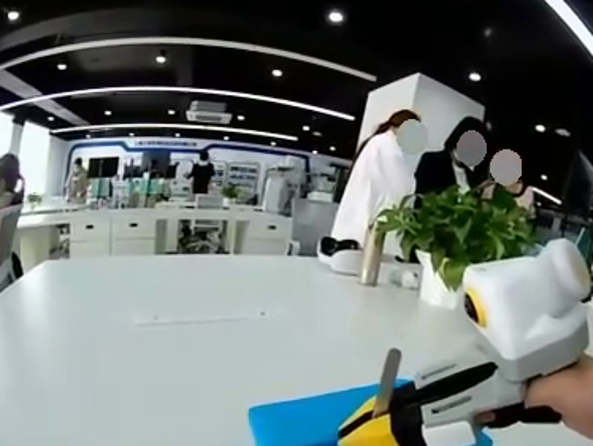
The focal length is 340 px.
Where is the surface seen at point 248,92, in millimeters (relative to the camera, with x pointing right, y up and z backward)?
(-825, 1973, -4771)

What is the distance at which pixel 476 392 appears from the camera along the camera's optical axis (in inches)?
6.31

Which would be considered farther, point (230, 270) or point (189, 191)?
point (189, 191)

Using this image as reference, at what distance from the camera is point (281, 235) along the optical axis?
2.751 m

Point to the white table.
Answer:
(108, 380)

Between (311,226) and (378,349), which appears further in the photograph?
(311,226)

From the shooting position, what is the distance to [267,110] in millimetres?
5252

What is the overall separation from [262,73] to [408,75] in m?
1.855

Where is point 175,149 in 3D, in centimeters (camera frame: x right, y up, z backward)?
(-206.9, 130.3, -529.7)

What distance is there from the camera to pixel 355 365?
42.2cm

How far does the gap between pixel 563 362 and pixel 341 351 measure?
362 millimetres

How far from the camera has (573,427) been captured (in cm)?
12.4

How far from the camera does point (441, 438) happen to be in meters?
0.152

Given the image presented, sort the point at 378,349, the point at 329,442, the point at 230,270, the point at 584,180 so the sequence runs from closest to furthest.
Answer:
the point at 329,442 → the point at 378,349 → the point at 230,270 → the point at 584,180

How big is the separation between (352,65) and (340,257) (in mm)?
3181

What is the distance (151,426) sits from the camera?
10.38 inches

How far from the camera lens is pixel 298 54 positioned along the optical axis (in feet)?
11.505

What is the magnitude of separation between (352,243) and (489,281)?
98.6cm
